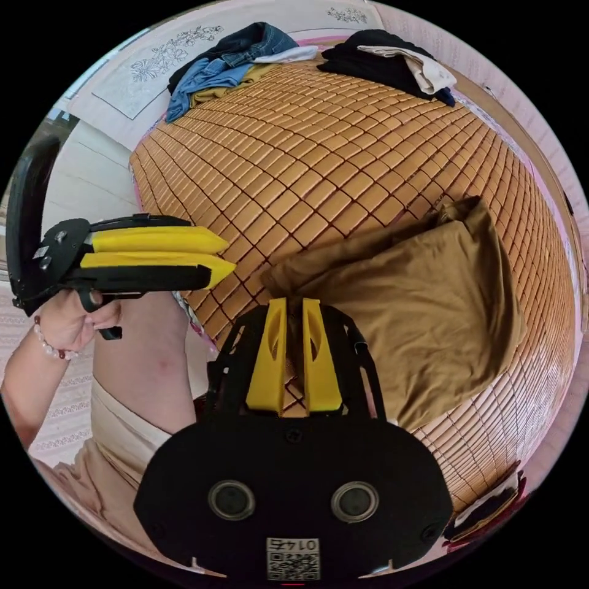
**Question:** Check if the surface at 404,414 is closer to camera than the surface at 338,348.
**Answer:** nope

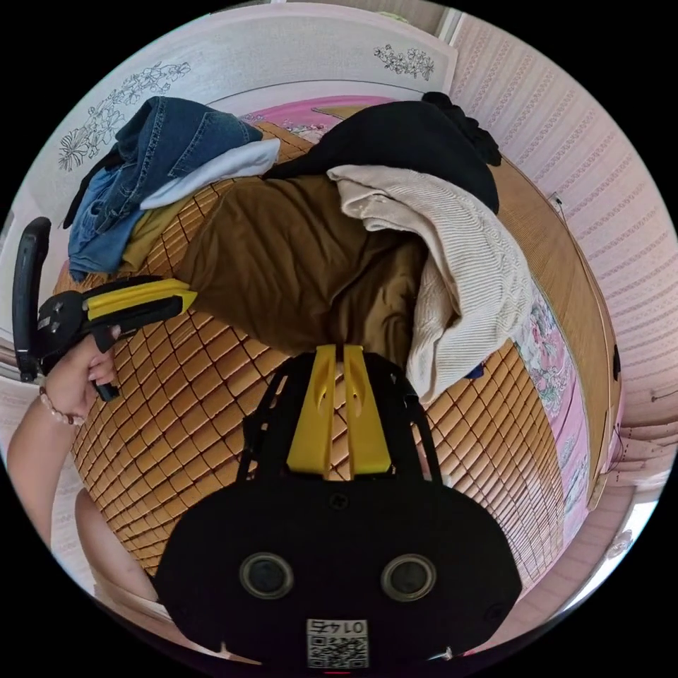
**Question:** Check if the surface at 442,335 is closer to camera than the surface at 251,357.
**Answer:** yep

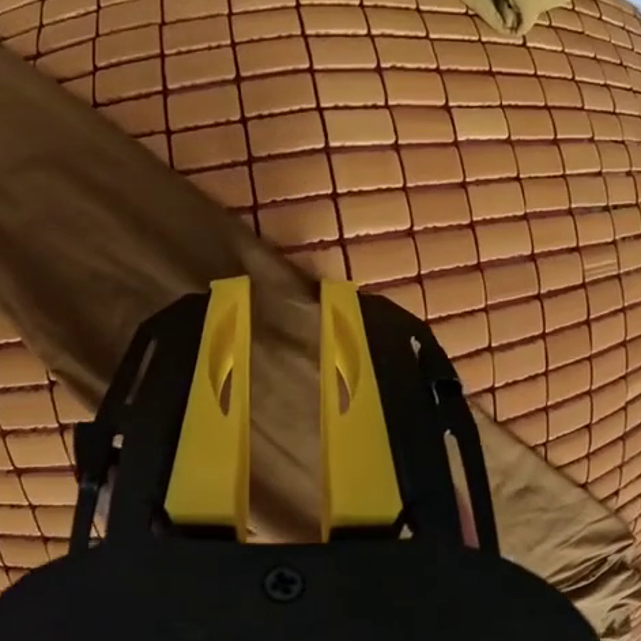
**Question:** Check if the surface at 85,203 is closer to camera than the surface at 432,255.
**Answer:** yep

